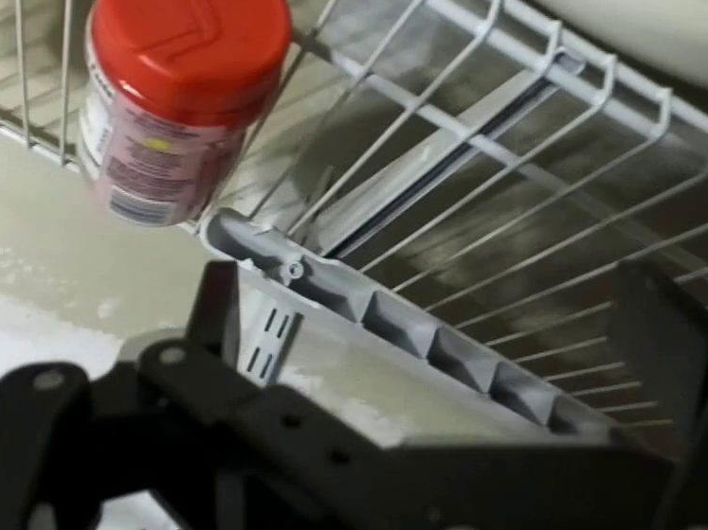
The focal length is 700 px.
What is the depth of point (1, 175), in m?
0.488
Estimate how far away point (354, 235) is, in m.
0.413
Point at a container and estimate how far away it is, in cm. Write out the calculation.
Location: (180, 81)
Opposite edges: (88, 56), (271, 104)
Size in the image = √((271 − 88)² + (104 − 56)²) = 189 px
Real size ≈ 6.4 cm
Distance from the camera = focal length × real size ÷ size in the image = 700 × 6.4 ÷ 189 = 23.7 cm
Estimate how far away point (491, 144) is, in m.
0.292
